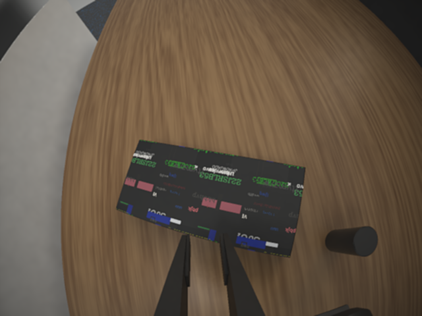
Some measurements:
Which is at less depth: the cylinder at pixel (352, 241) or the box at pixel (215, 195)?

The cylinder is nearer the lens.

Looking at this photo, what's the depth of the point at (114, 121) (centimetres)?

About 27.3 centimetres from the camera.

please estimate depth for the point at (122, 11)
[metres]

Roughly 0.433 metres from the viewpoint.

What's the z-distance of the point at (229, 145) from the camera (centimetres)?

It's roughly 22.4 centimetres from the lens.

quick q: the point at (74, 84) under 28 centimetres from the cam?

nope

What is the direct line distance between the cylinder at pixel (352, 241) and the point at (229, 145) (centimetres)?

About 15.5 centimetres, straight-line.

